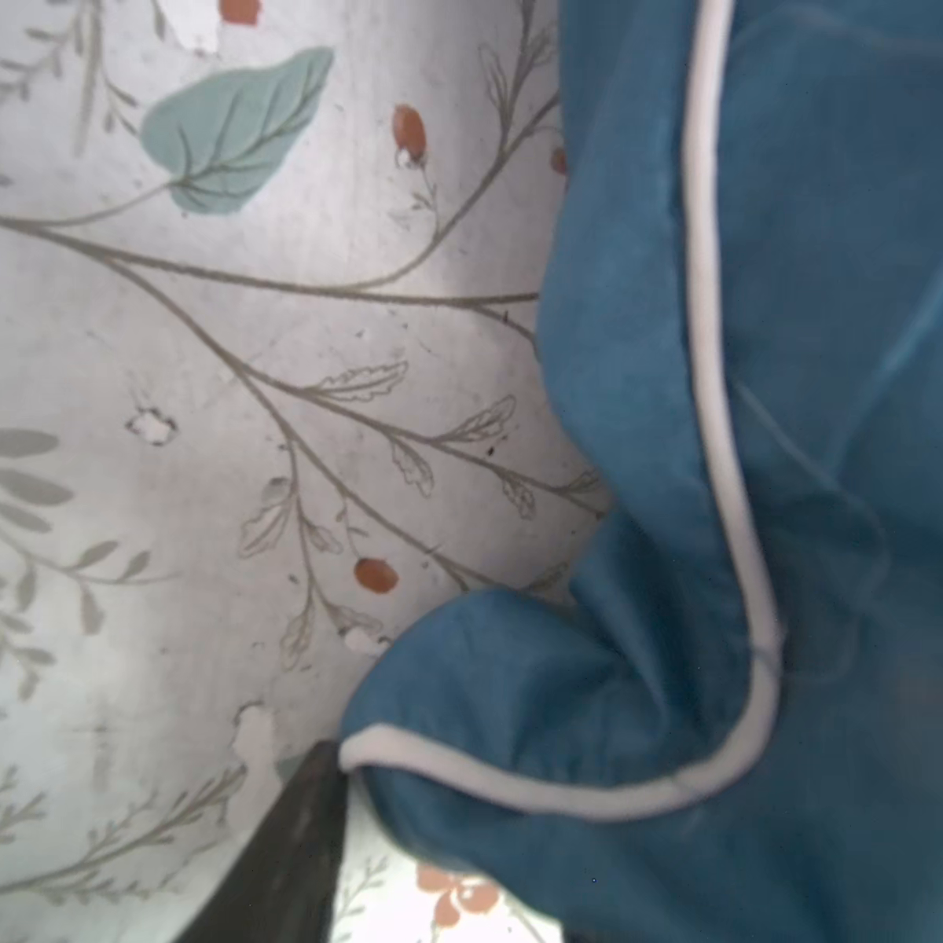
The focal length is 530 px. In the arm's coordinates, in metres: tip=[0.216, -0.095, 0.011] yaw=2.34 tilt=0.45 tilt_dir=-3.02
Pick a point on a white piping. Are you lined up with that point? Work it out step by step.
White piping: pixel (381, 744)
Spot straight below the gripper: (473, 765)
Gap right in the image ≈ -0.016 m
Gap up in the image ≈ 0.009 m
Image right, in the arm's axes = (cos(yaw), sin(yaw)) = (cos(2.34), sin(2.34)) = (-0.696, 0.718)
Image up, in the arm's axes = (-sin(yaw), cos(yaw)) = (-0.718, -0.696)
Move = gap right · image right + gap up · image up = -0.016 · (-0.696, 0.718) + 0.009 · (-0.718, -0.696) = (0.005, -0.018) m
Target = tip + move = (0.216, -0.095) + (0.005, -0.018) = (0.221, -0.113) m
Distance to move = √(0.005² + (-0.018)²) = 0.019 m
Lined up (within 0.02 m)? 0.019 < 0.02, so yes
